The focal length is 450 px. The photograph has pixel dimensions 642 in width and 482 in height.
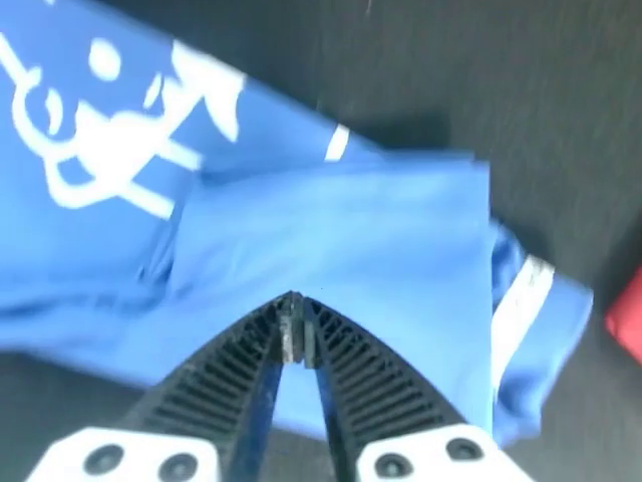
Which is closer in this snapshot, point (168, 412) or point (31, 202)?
point (168, 412)

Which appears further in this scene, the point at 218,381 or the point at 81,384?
the point at 81,384

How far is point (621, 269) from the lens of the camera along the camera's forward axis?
0.611ft

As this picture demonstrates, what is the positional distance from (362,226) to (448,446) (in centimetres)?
9.8

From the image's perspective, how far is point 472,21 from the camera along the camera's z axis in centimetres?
16.5

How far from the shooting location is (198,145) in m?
0.171

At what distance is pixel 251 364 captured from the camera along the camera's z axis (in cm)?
10.0

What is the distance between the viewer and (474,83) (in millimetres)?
170

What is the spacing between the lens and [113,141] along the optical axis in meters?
0.171

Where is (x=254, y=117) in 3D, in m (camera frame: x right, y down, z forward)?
(-0.029, -0.046, 0.169)

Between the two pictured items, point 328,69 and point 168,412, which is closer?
point 168,412

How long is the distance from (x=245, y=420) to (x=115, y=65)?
5.52 inches

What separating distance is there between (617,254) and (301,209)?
13.0 centimetres

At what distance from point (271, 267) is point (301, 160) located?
1.67 inches

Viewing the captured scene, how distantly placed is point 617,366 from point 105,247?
8.64 inches

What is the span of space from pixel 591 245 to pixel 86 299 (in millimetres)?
204

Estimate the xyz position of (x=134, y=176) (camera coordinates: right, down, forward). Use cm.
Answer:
(-7.5, -2.5, 17.4)

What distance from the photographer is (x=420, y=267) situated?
16.8 centimetres

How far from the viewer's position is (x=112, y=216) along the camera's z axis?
17.7 centimetres

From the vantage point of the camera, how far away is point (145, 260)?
180 mm

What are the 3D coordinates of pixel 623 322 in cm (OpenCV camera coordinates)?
(11.5, 3.2, 17.9)
